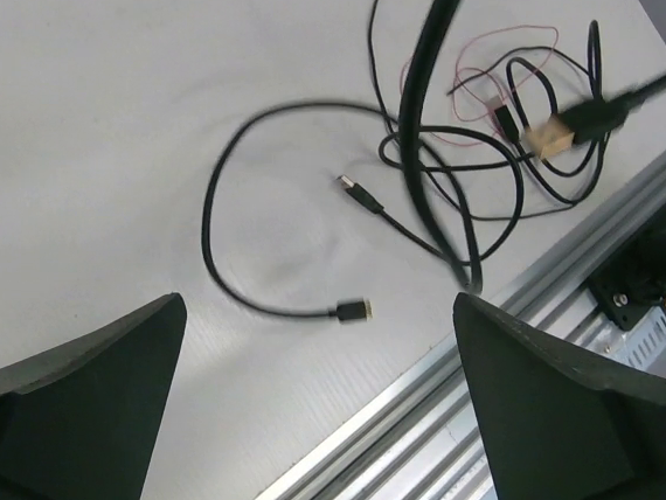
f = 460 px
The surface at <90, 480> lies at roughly 0.090 m from the camera.
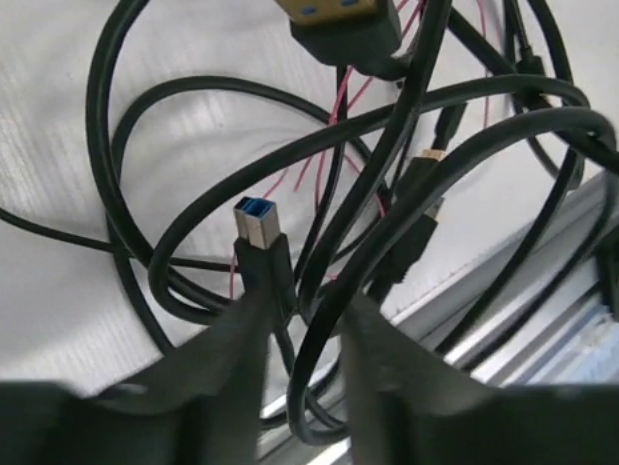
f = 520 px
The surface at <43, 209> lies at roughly 0.178 m from the camera.
